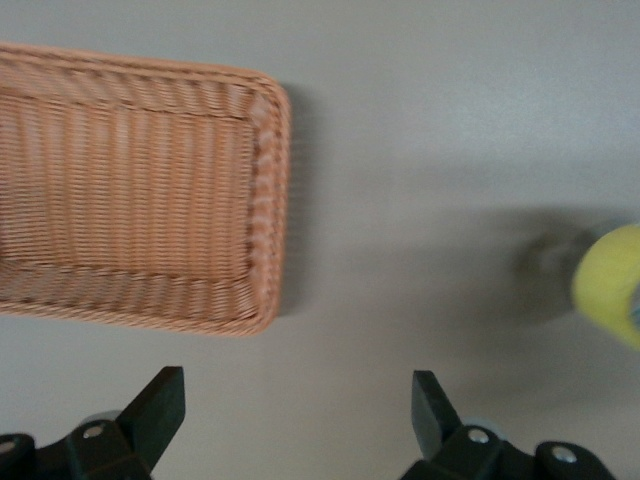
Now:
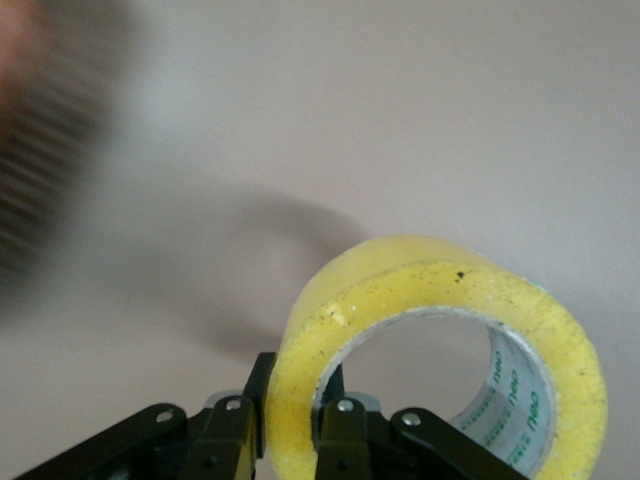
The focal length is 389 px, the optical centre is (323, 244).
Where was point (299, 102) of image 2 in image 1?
[422, 107]
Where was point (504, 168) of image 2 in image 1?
[561, 90]
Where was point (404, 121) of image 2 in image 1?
[488, 90]
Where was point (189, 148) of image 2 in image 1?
[368, 161]
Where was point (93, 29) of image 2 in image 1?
[295, 118]
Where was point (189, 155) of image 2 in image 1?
[370, 165]
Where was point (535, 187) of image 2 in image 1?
[586, 93]
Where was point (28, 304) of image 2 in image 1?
[310, 287]
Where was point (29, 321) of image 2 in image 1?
[314, 296]
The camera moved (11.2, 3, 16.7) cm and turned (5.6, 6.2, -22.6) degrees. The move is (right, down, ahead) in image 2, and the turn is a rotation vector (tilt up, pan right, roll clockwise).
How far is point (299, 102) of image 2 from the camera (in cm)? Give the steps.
Same point in image 1: (422, 107)
Lens distortion: small
Without the rotation = (422, 107) rotated by (-5.6, -6.2, 22.6) degrees = (413, 188)
Disparity in x = 413 − 299 = 114 px
Pixels from centre = 413 − 323 = 90 px
Depth = (focal length × move right − pixels from centre × move ahead) / disparity = (389 × 11.2 − 90 × 16.7) / 114 = (4356.8 − 1503) / 114 = 2853.8 / 114 = 25.0 cm
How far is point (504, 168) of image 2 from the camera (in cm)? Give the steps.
Same point in image 1: (561, 90)
Lens distortion: small
Without the rotation = (561, 90) rotated by (-5.6, -6.2, 22.6) degrees = (533, 225)
Disparity in y = 225 − 168 = 57 px
Pixels from centre = 225 − 244 = -19 px
Depth = (focal length × move down − pixels from centre × move ahead) / disparity = (389 × 3 − (-19) × 16.7) / 57 = (1167 − (-317.3)) / 57 = 1484.3 / 57 = 26.0 cm
